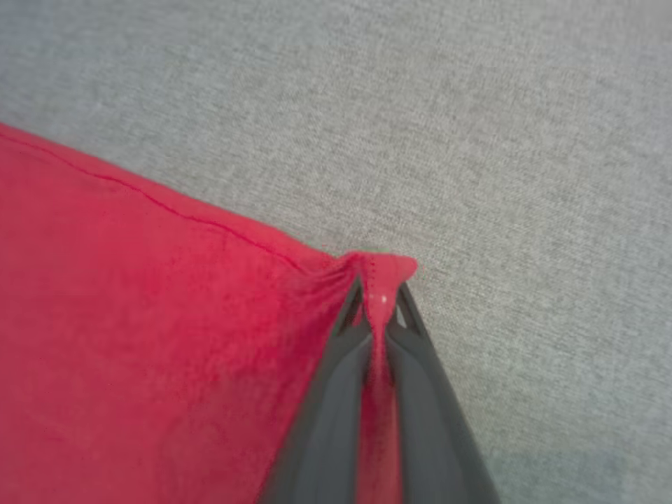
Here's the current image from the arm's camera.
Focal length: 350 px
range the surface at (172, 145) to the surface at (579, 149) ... 14.7 centimetres
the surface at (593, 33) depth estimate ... 12.9 centimetres
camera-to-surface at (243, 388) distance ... 10.8 centimetres
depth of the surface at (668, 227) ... 11.2 centimetres
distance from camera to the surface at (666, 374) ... 10.4 centimetres
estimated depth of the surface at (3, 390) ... 11.3 centimetres
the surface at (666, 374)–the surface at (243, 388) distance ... 14.0 centimetres
